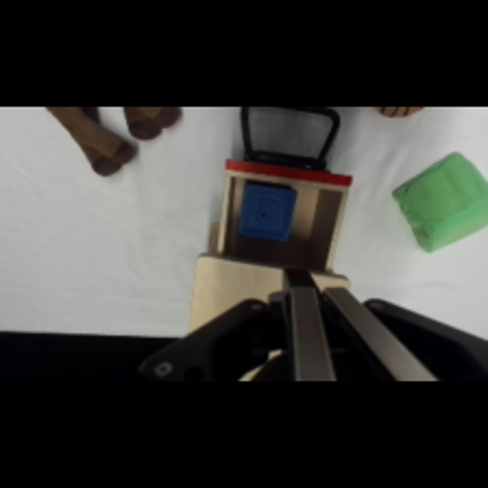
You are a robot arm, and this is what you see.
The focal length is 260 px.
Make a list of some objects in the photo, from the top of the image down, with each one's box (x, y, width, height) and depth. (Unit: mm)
1. brown plush toy: [48, 107, 133, 69]; 291 mm
2. green block: [394, 152, 94, 101]; 297 mm
3. wooden drawer box: [213, 161, 140, 109]; 310 mm
4. blue block: [240, 183, 58, 59]; 284 mm

